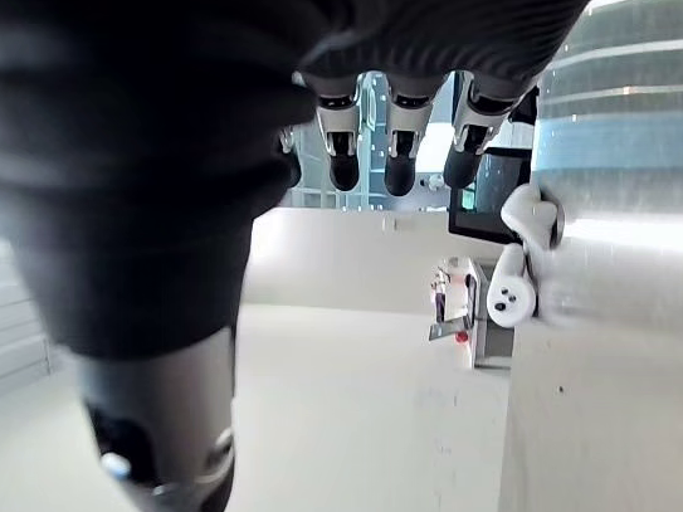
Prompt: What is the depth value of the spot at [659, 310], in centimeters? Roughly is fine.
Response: 22 cm.

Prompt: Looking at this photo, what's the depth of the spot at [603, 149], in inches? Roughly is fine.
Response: 11 in.

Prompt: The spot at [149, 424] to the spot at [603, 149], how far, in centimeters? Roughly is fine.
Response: 34 cm.

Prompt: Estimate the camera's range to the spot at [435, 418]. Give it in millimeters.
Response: 1330 mm.

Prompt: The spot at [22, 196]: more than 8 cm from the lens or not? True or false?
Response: False.

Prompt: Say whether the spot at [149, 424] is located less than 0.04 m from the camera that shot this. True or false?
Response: False.

